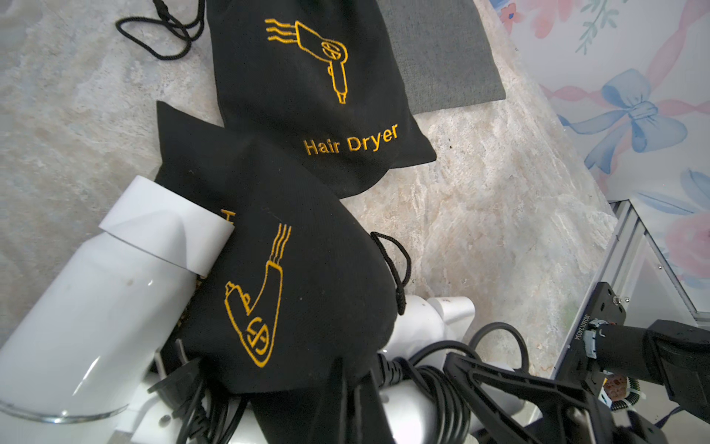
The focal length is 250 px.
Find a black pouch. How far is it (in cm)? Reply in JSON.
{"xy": [309, 79], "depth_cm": 18.8}
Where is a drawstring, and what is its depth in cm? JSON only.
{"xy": [168, 20], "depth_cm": 22.7}
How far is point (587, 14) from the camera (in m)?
0.405
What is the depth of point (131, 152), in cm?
20.1
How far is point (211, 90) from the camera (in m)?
0.233
